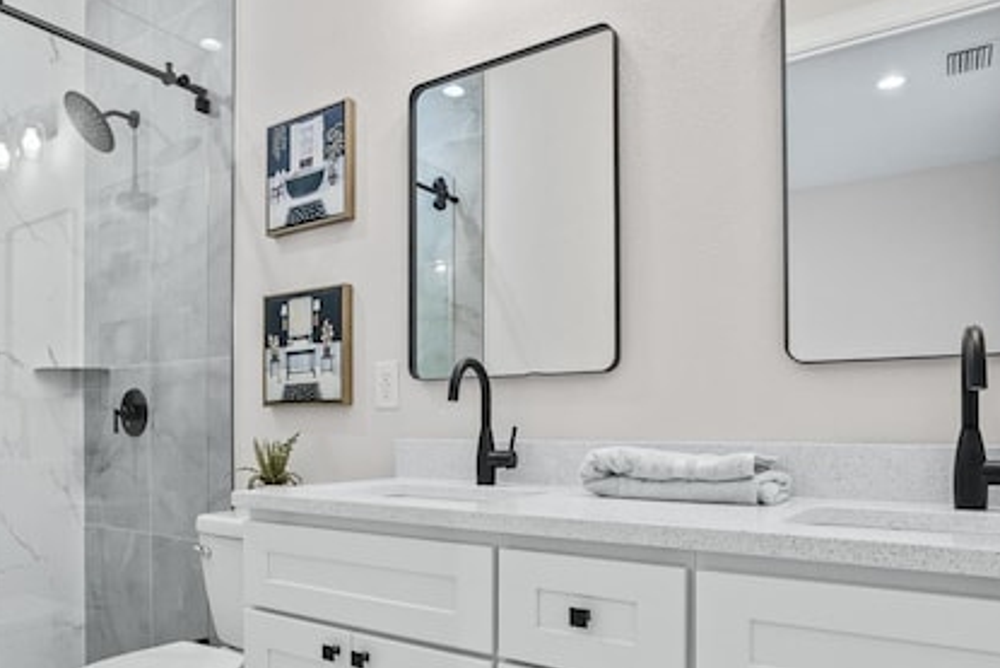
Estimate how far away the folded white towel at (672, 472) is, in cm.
133.4
